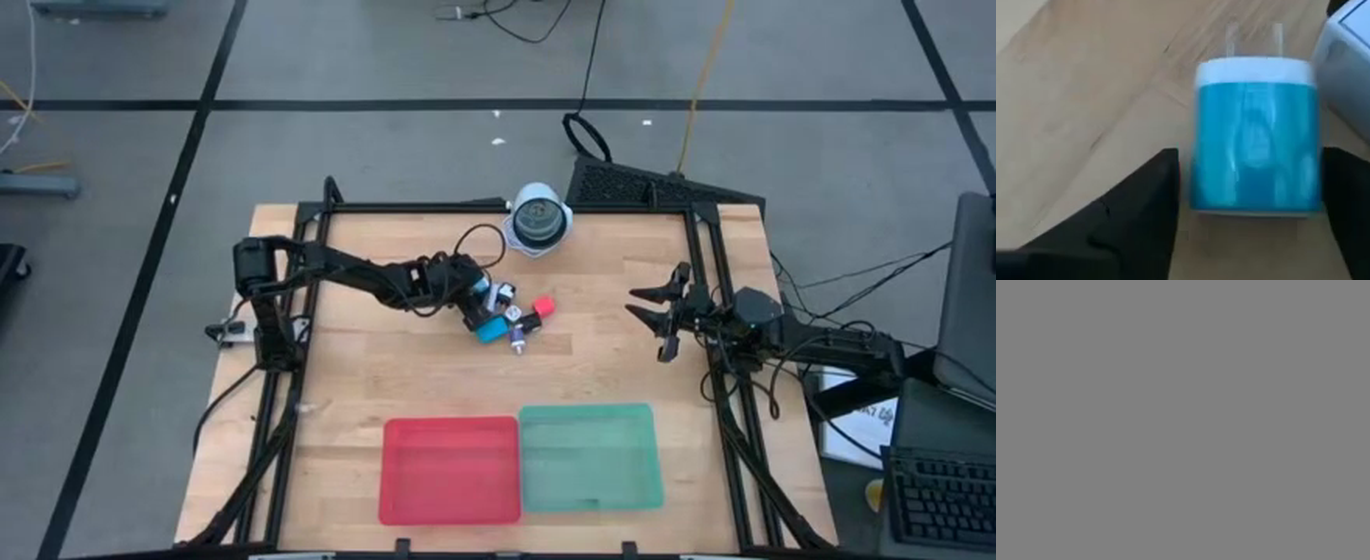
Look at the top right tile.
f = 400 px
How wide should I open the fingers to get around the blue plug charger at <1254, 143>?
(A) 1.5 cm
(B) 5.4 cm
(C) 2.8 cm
(C)
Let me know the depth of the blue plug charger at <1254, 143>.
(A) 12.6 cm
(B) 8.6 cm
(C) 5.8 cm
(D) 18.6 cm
(B)
